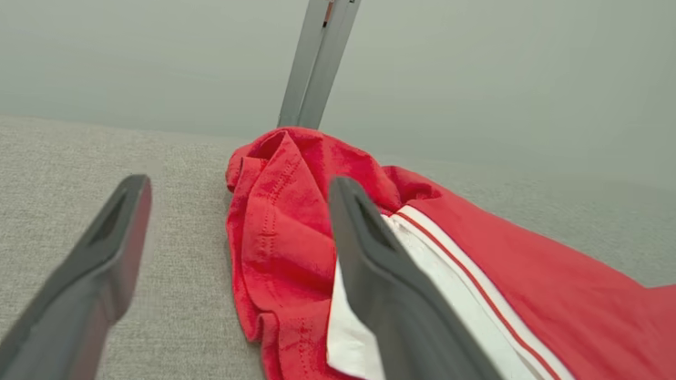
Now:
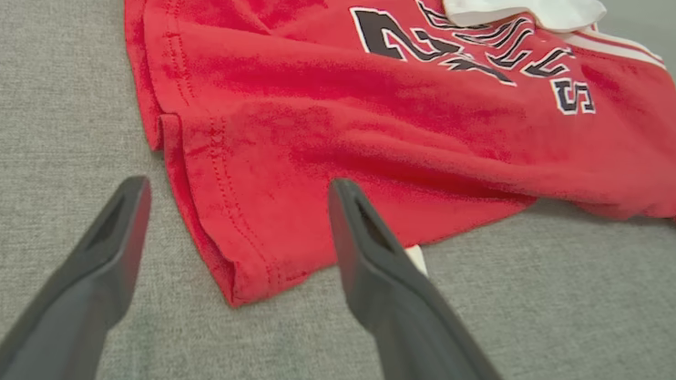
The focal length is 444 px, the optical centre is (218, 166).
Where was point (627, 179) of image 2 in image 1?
[670, 371]
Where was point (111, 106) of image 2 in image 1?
[209, 294]
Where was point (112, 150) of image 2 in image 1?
[214, 337]
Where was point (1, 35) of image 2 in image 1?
hidden
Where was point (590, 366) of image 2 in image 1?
out of view
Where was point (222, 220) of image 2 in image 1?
out of view
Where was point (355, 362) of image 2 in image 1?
out of view
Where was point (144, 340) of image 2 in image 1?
out of view
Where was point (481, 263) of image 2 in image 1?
out of view
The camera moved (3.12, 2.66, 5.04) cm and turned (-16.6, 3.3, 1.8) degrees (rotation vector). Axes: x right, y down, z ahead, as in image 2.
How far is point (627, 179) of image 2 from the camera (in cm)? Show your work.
Same point in image 1: (670, 371)
Lens distortion: too large to triangulate
Depth by eye ≈ 21.8 cm
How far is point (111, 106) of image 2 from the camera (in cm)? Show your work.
Same point in image 1: (209, 294)
Lens distortion: small
Corrected for the turn = (209, 294) rotated by (16.6, -3.3, -1.8) degrees = (186, 163)
Disparity in x = 186 − 111 = 75 px
Pixels from centre = 186 − 218 = -32 px
Depth = (focal length × move right − pixels from centre × move ahead) ÷ disparity = (444 × 3.12 − (-32) × 5.04) ÷ 75 = (1385.28 − (-161.28)) ÷ 75 = 1546.56 ÷ 75 = 20.6 cm
